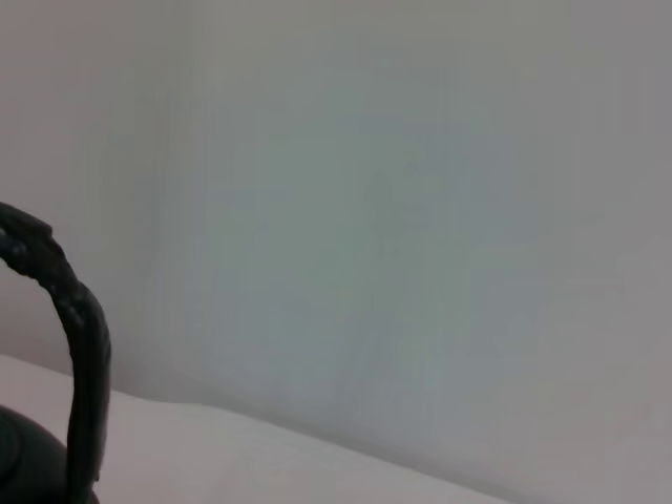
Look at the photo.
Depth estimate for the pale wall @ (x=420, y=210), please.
Roughly 41.1 centimetres from the viewpoint.
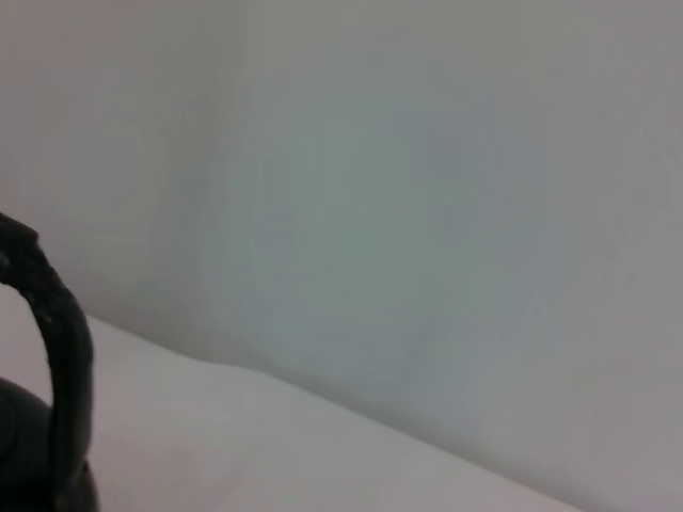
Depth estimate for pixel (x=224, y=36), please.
Roughly 43.2 centimetres from the viewpoint.
